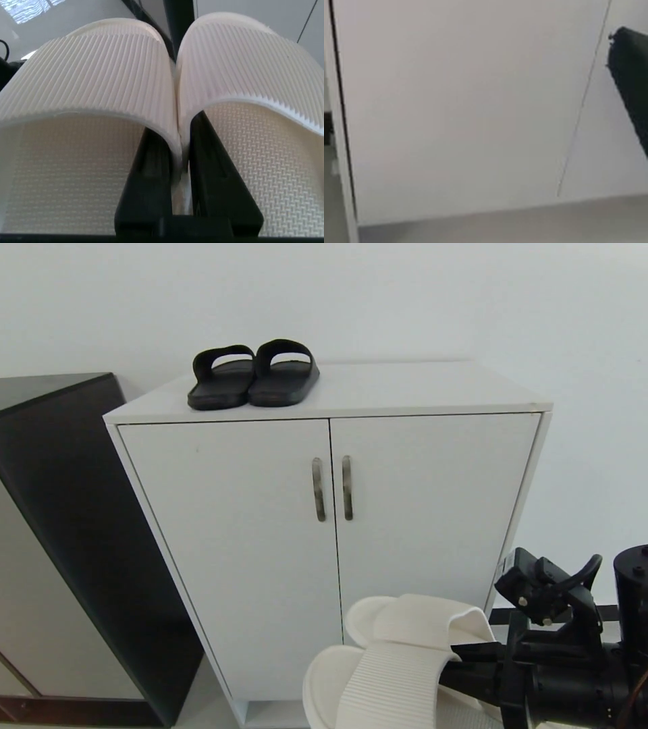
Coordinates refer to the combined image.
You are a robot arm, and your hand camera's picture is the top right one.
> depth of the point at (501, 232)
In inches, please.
approx. 31.4 in
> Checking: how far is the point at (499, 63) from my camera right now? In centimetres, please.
approx. 56.8 cm
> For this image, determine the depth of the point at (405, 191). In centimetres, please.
approx. 67.8 cm
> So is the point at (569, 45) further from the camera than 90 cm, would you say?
no
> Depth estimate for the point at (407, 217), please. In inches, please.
approx. 27.9 in
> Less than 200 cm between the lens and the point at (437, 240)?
yes
